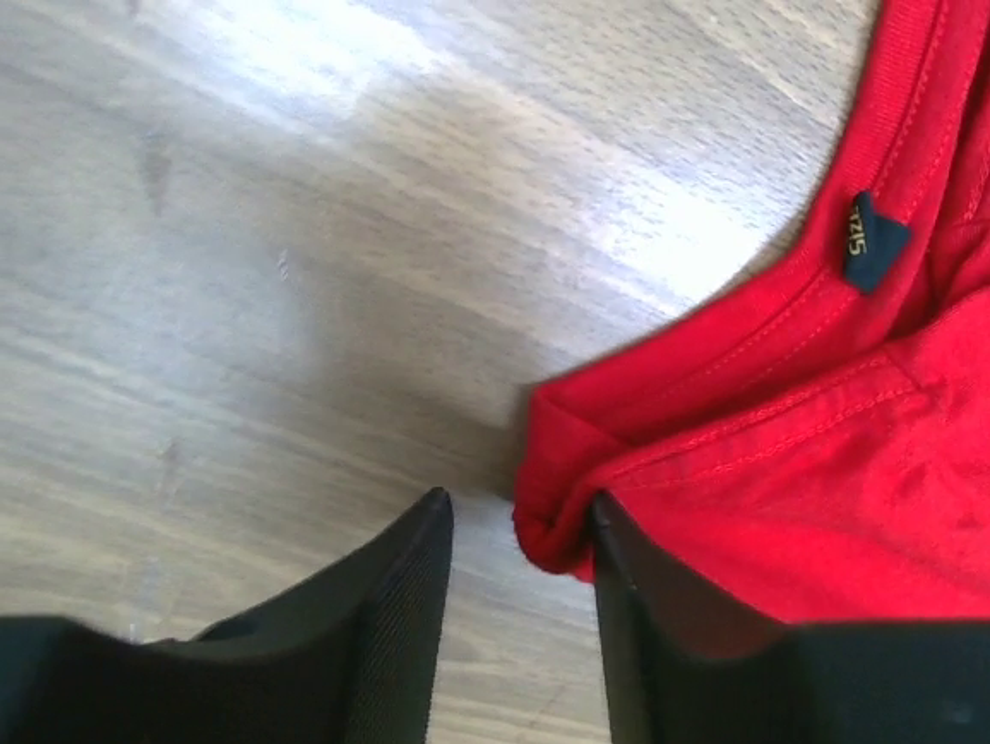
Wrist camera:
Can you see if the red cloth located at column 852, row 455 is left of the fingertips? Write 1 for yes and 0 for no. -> 0
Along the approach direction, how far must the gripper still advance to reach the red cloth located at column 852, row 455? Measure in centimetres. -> 1.3
